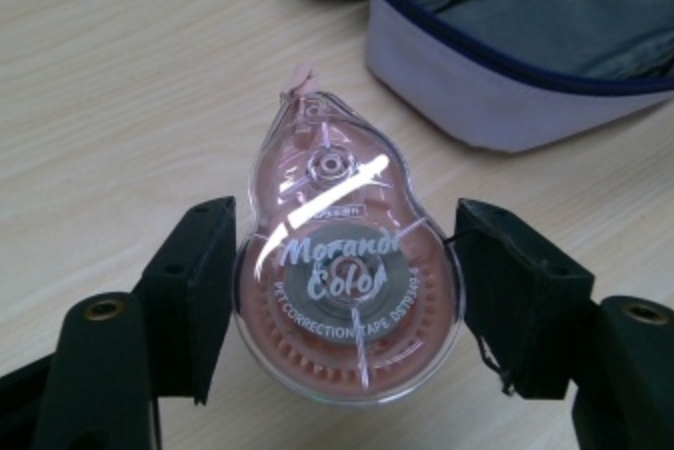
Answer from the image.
**Hey, how wide's the pink correction tape dispenser? I need it in meters. Roughly is fine. Just the number.**
0.04

**From where this photo was taken, how far away is the pink correction tape dispenser? I need it in meters. Roughly is fine. Just the number.**
0.08

